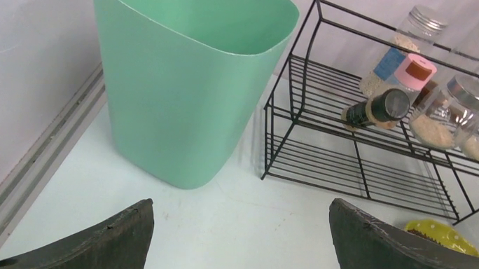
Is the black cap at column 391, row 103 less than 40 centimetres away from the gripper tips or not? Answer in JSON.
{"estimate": true}
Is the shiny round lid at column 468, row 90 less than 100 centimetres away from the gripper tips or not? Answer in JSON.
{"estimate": true}
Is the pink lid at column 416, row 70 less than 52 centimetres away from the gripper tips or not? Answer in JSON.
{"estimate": true}
